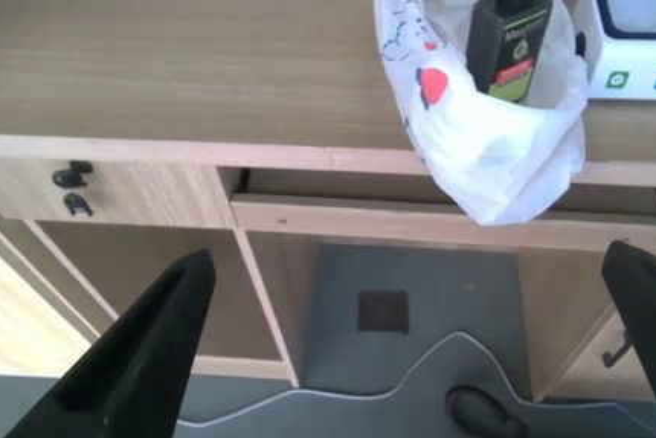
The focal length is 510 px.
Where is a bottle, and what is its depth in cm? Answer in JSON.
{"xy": [507, 31], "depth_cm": 40.4}
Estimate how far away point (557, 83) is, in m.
0.45
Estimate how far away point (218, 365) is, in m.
1.03
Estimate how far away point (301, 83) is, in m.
0.51
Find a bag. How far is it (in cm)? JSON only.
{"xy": [501, 150], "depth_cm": 35.7}
